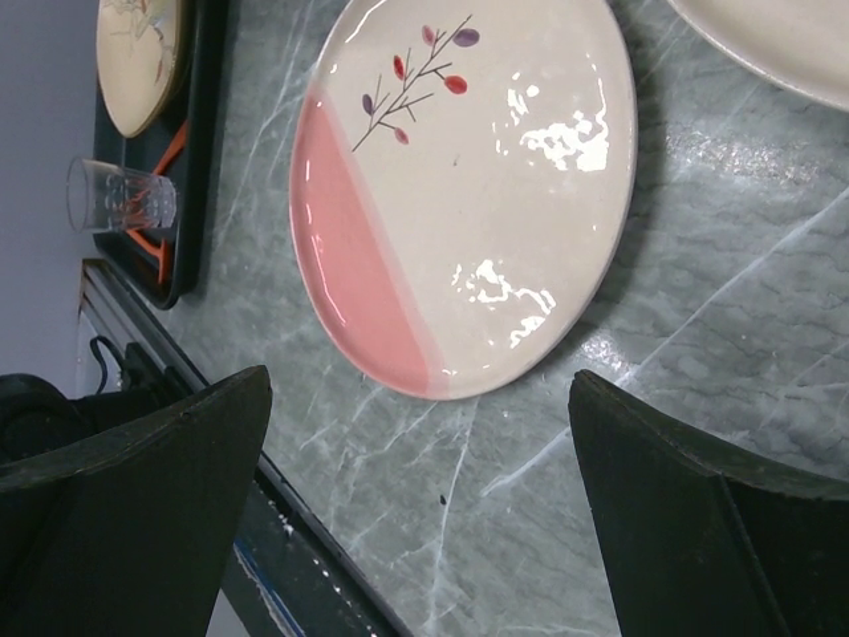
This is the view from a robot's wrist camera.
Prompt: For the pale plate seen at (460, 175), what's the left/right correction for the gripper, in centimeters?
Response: Right by 1.6 cm.

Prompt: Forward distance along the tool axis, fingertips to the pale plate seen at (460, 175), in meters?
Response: About 0.117 m.

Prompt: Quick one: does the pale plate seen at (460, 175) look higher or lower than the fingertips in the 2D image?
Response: Higher.

